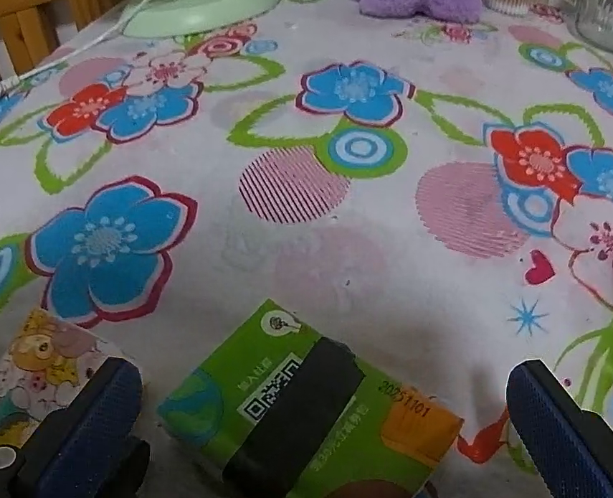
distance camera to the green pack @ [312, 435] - 4.3 in
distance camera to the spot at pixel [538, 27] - 14.3 in
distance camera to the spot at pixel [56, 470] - 2.6 in
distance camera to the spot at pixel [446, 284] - 6.6 in
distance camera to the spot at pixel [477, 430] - 5.1 in
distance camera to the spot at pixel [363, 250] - 7.2 in
